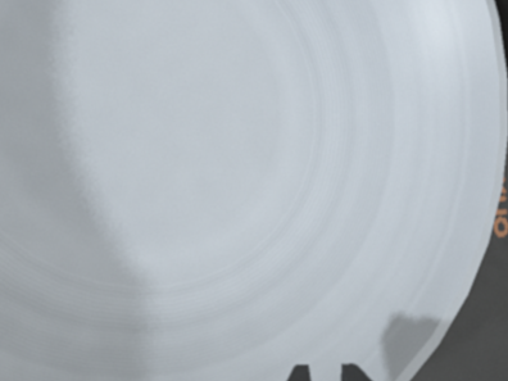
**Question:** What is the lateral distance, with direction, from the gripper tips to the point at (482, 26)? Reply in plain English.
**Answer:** The arm's lateral step to align the jaws with the point at (482, 26) is 4.6 cm right.

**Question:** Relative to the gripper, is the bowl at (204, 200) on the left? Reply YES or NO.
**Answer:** YES

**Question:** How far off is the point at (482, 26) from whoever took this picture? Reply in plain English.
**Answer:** The distance between the lens and the point at (482, 26) is 13.8 cm.

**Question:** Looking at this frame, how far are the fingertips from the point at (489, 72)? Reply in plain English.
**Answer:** The straight-line distance between the gripper tips and the point at (489, 72) is 9.2 cm.

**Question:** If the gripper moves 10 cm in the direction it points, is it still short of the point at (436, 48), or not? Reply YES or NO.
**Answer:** NO

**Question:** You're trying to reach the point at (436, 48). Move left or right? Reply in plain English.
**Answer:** Relative to the end effector, the point at (436, 48) falls on the right.

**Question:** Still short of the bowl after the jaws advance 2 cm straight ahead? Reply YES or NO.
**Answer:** YES

